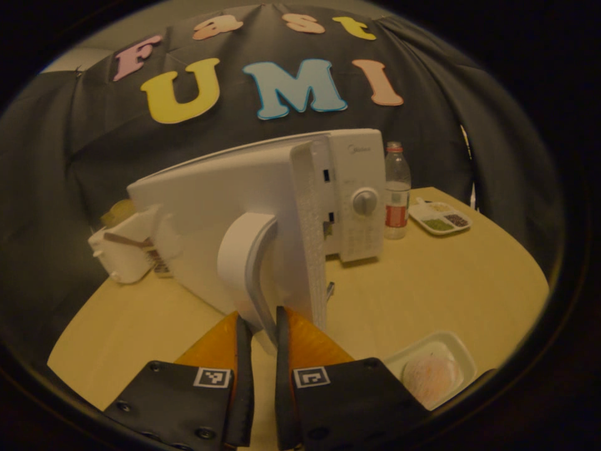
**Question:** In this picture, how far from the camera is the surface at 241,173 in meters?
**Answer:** Approximately 0.101 metres.

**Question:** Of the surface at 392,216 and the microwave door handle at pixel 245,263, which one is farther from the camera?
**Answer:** The surface at 392,216 is the more distant one.

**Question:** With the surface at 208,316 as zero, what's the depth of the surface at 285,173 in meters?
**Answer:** Around -0.193 metres, I think.

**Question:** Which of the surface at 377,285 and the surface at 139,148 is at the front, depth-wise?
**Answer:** The nearer one is the surface at 377,285.

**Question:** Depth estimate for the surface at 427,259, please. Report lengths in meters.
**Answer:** About 0.350 metres from the camera.

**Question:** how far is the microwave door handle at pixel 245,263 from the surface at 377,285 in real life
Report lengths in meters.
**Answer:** Straight line: 0.298 metres.

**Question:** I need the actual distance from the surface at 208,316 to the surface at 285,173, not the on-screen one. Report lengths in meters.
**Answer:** 0.318 metres

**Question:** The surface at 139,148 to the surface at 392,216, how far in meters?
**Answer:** Around 0.919 metres, point to point.

